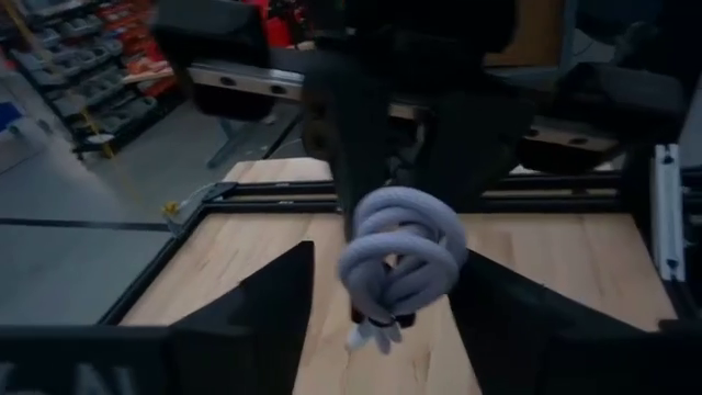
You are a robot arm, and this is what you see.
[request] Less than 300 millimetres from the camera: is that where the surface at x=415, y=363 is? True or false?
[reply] False.
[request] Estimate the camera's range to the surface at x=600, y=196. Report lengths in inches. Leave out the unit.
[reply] 19.8
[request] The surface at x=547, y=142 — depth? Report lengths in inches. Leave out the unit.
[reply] 5.6
